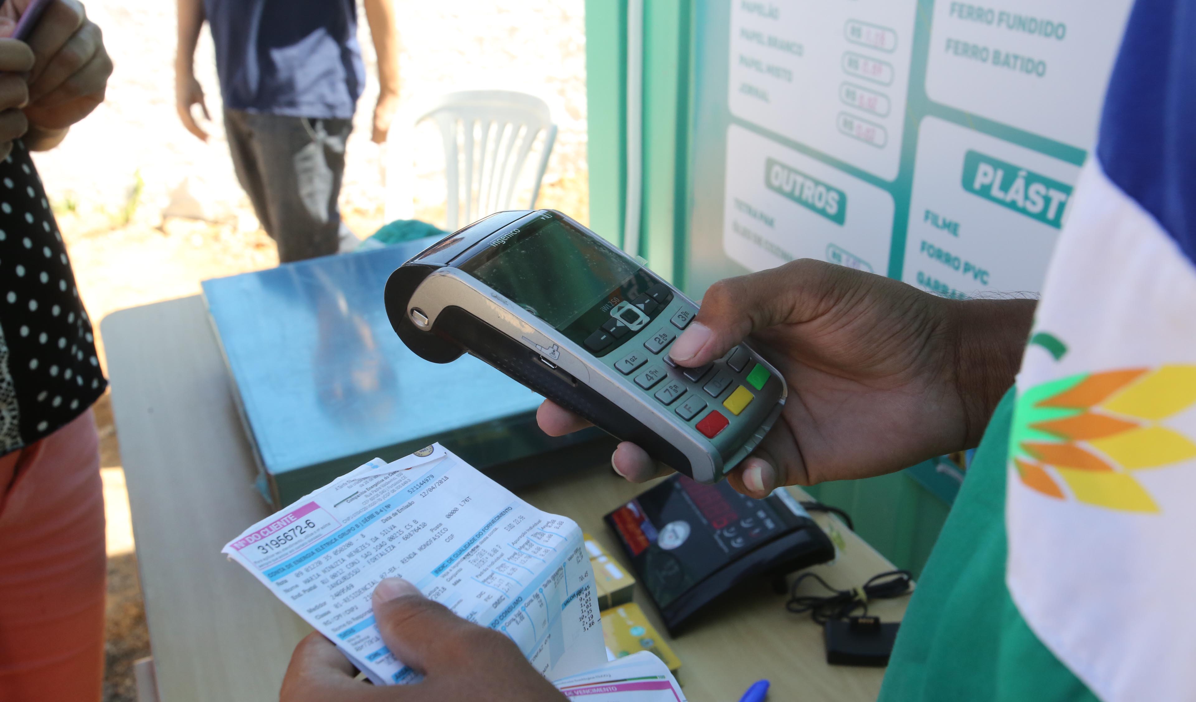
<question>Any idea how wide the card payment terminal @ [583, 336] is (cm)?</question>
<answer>7.2</answer>
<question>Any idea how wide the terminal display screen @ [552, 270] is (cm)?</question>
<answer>4.7</answer>
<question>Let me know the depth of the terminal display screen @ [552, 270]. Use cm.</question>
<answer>52.4</answer>
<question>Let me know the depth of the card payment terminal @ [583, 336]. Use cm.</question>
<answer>50.3</answer>
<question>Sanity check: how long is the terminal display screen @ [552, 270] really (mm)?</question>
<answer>78</answer>
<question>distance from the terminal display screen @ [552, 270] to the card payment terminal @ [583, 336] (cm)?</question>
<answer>4.0</answer>
